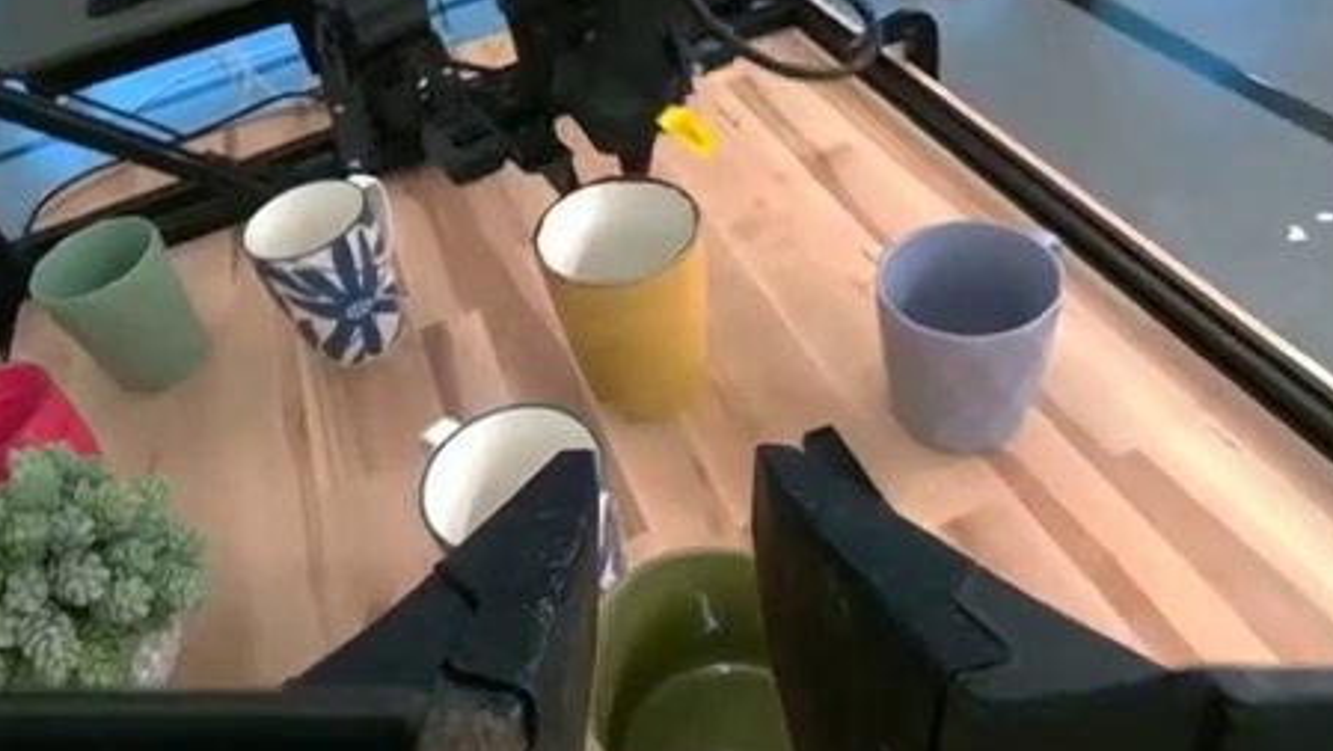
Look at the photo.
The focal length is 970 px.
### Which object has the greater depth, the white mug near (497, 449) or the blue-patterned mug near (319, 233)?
The blue-patterned mug.

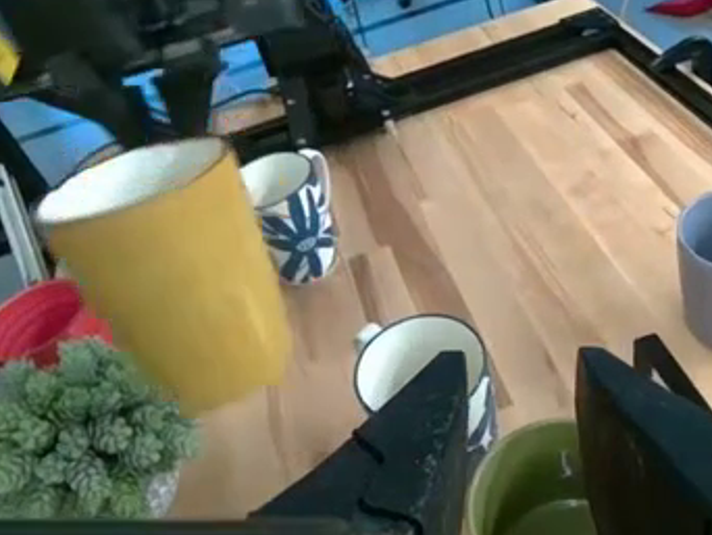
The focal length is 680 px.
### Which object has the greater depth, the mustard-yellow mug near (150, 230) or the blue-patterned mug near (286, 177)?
The blue-patterned mug.

